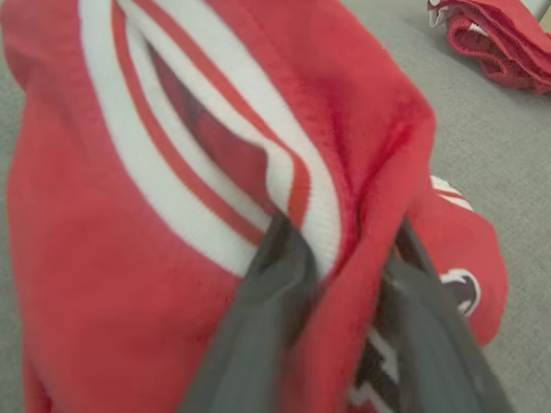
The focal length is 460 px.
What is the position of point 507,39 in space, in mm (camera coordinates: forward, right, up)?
(328, 183, 131)

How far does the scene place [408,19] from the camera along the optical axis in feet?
1.48

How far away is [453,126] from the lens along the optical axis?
0.985ft

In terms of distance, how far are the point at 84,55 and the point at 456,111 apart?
26.7 cm

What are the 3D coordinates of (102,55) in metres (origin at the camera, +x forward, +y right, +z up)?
(0.131, -0.050, 0.044)

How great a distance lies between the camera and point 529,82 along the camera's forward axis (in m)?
0.33

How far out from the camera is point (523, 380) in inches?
7.21

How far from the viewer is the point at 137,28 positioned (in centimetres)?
12.8

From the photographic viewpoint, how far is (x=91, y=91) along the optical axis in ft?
0.42

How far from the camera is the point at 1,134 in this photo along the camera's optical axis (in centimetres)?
20.3

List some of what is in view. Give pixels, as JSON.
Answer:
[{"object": "garment", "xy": [118, 258]}]

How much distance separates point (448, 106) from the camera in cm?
32.2
